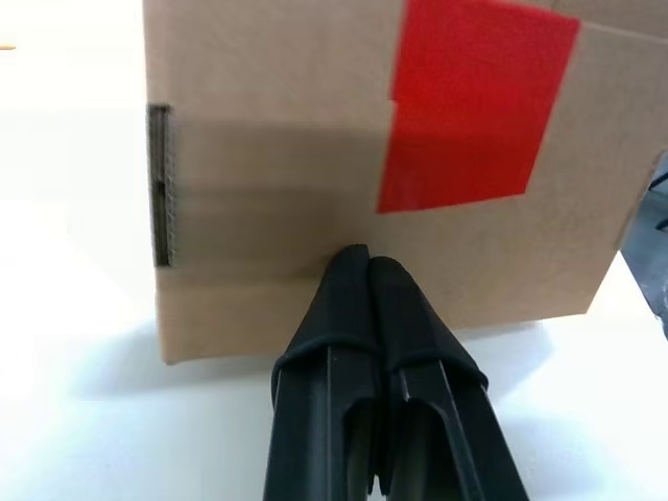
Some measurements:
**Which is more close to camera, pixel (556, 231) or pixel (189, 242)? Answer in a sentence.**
Pretty sure it's pixel (189, 242).

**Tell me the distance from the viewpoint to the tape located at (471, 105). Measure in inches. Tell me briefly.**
Close to 3.5 inches.

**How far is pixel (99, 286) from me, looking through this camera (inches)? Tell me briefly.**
Looks like 5.7 inches.

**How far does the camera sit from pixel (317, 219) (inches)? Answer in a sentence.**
I'd estimate 3.5 inches.

